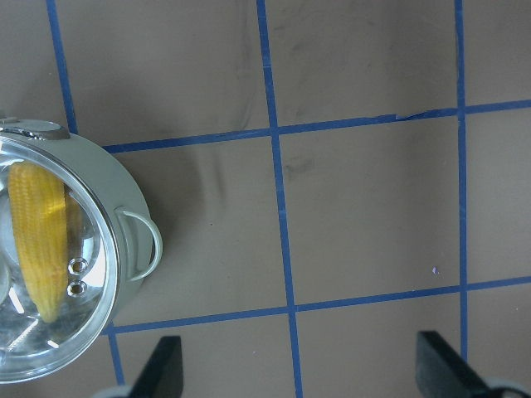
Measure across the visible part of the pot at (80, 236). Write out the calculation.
True size ~ 22.2 cm
Opposite edges: (81, 137), (81, 354)
Size in the image = 354 - 137 = 217 px
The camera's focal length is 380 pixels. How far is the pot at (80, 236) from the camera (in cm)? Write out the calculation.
Distance = focal length * true size / size in the image = 380 * 22.2 / 217 = 38.9 cm
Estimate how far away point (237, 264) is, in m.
0.505
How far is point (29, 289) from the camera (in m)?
0.409
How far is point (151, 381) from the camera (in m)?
0.112
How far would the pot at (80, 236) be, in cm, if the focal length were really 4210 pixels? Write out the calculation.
Distance = focal length * true size / size in the image = 4210 * 22.2 / 217 = 430.7 cm
